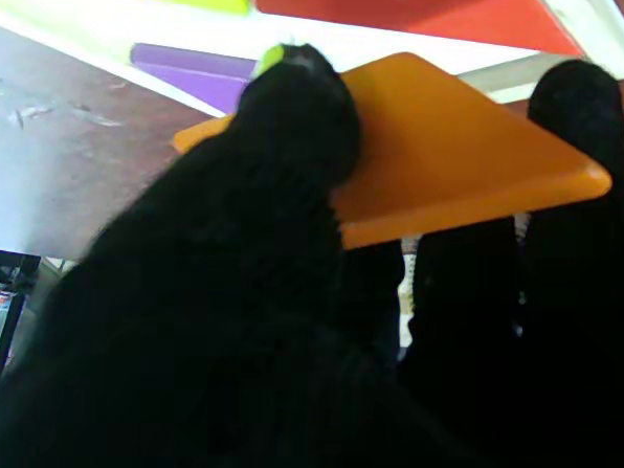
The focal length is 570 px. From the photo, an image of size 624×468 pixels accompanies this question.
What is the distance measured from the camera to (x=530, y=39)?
0.145 m

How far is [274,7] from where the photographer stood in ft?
0.493

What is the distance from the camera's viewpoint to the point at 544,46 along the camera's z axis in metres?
0.148

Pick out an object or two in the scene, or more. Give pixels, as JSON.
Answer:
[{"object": "orange triangle", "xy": [442, 155]}]

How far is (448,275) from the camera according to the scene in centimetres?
12.6

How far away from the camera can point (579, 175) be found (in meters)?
0.092
